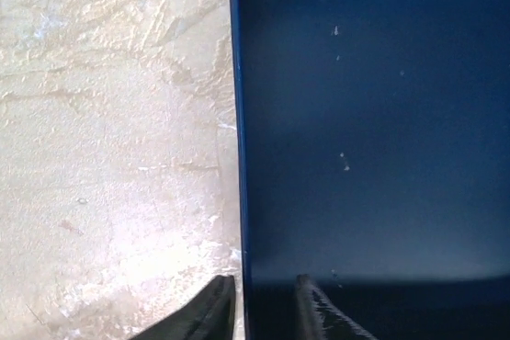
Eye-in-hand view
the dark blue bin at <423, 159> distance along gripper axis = 75 millimetres
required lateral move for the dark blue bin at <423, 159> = Right
